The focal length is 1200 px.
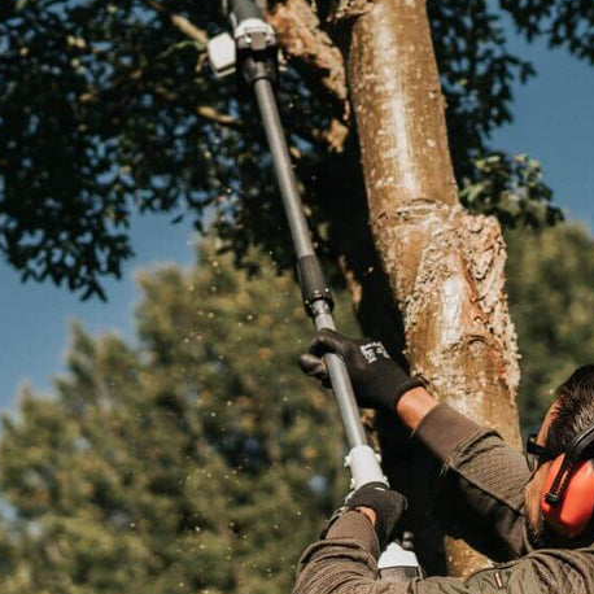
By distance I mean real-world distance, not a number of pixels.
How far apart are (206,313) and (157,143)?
1558cm

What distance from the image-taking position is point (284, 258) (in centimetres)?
808

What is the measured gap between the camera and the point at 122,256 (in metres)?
8.73

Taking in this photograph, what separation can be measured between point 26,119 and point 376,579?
6496mm

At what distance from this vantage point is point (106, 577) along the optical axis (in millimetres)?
22961

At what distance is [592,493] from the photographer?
7.93 feet

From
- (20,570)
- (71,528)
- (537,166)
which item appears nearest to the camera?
(537,166)

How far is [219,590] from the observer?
816 inches

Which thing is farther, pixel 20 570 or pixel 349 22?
pixel 20 570

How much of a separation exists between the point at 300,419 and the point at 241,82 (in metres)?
17.9

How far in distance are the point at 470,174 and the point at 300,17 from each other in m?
2.51

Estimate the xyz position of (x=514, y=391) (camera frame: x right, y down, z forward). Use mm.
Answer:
(734, 318, 4069)

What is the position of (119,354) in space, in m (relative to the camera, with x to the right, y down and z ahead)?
(-4.26, 1.39, 28.90)

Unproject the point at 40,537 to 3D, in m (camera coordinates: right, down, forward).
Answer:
(-6.65, 6.24, 30.87)

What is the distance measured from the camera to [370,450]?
10.1ft

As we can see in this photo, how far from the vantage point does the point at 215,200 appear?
9.05 metres

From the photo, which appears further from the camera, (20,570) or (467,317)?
(20,570)

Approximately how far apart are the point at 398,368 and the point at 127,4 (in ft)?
18.4

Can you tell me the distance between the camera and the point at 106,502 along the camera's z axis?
2539cm

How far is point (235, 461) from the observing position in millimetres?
23064

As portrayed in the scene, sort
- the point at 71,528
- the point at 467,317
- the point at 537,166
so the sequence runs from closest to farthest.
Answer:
the point at 467,317 → the point at 537,166 → the point at 71,528

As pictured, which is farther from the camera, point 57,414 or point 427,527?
point 57,414

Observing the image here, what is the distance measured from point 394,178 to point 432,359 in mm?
757
